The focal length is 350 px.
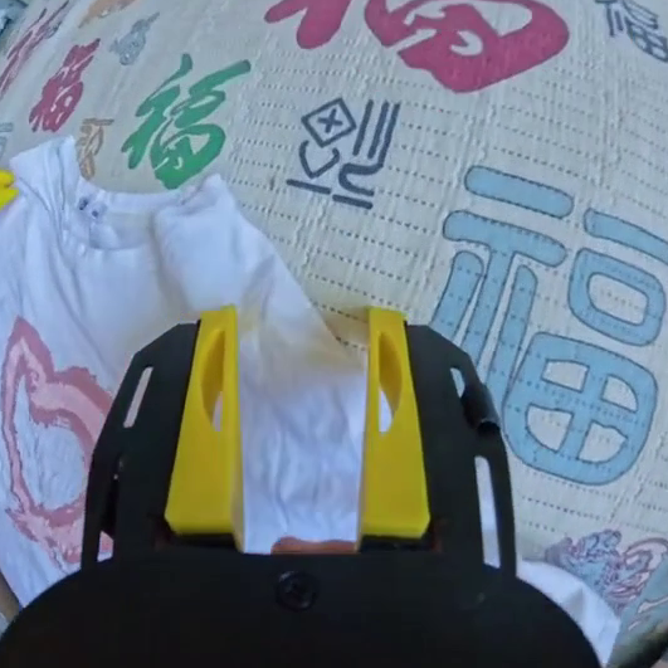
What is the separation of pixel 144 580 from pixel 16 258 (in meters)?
0.365

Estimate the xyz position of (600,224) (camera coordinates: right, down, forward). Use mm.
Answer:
(135, -53, 145)

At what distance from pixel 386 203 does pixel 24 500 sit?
0.444 meters

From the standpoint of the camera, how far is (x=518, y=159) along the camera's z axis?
0.154 metres

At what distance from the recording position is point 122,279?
0.206 meters

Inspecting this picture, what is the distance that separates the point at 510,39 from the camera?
152 millimetres

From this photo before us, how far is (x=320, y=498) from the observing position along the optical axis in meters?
0.177

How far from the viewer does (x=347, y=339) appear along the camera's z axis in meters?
0.177

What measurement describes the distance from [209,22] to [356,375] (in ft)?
0.970

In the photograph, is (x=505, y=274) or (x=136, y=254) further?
(x=136, y=254)

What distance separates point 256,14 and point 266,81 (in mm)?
78

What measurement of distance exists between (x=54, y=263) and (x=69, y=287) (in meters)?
0.035

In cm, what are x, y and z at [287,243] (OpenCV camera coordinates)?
(-2.5, -4.9, 18.6)

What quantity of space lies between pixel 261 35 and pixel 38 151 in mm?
246

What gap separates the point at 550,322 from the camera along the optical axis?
5.99 inches

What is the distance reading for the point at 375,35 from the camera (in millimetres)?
172

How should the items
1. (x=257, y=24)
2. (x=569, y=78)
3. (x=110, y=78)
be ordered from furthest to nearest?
(x=110, y=78) > (x=257, y=24) > (x=569, y=78)

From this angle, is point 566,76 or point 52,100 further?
point 52,100

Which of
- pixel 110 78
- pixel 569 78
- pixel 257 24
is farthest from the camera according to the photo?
pixel 110 78

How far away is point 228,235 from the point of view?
0.176 metres

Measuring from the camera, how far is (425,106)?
0.165 metres

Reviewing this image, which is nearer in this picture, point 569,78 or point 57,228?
point 569,78

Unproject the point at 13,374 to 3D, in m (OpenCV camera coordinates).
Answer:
(-0.310, 0.042, 0.254)
